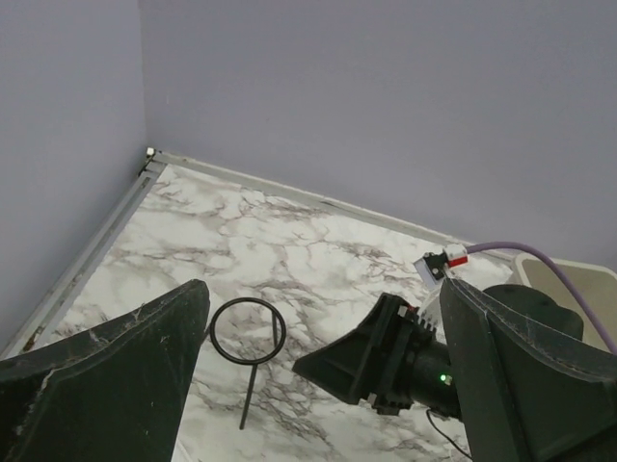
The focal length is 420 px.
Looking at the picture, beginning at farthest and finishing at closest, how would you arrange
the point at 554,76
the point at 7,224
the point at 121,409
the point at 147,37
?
the point at 147,37 > the point at 554,76 > the point at 7,224 > the point at 121,409

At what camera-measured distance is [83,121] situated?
1.894ft

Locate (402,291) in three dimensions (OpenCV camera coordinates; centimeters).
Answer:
(16.4, 10.4, 71.1)

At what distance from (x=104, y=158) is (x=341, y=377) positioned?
0.510 metres

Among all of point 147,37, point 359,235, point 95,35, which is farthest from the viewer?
point 359,235

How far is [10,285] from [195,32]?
0.430 metres

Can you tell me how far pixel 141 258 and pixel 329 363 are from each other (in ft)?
1.227

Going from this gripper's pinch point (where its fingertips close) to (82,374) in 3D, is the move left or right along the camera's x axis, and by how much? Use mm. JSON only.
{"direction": "left", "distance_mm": 47}

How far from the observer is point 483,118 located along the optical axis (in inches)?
26.22

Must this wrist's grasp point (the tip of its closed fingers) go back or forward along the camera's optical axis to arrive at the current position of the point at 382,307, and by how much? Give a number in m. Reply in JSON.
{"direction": "forward", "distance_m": 0.217}

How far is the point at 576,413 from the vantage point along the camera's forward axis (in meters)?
0.063

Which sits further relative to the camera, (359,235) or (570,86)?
(359,235)

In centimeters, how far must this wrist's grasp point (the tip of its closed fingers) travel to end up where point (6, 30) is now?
43.6

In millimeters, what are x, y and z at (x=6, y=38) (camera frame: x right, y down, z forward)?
(-277, -178, 412)

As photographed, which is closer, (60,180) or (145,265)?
(60,180)

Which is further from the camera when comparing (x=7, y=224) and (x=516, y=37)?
(x=516, y=37)

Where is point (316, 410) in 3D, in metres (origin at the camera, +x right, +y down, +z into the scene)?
(0.012, 0.233, 0.539)

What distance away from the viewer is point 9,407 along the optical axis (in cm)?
6.2

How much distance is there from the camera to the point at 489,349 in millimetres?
100

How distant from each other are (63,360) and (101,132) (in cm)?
63.2

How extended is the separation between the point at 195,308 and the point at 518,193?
760 mm

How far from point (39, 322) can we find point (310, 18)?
1.806ft

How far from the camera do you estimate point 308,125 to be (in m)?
0.732

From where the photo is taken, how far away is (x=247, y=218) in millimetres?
743

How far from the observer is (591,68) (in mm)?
579

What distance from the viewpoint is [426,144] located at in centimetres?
71.7

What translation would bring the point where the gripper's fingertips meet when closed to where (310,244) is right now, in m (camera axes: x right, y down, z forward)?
(-0.001, 0.004, 0.585)
